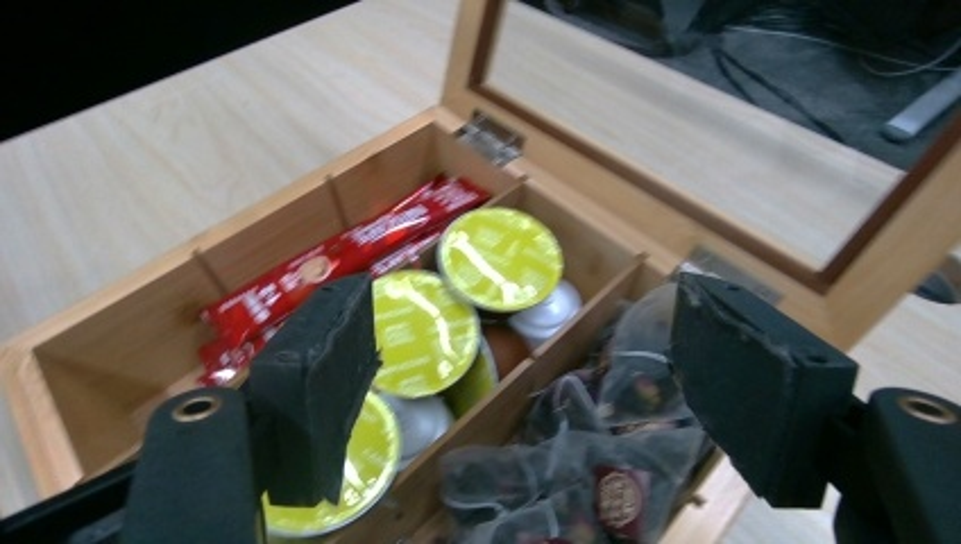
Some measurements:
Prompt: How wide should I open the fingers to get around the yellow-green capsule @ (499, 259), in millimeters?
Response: 54 millimeters

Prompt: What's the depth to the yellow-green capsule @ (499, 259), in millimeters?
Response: 212 millimeters

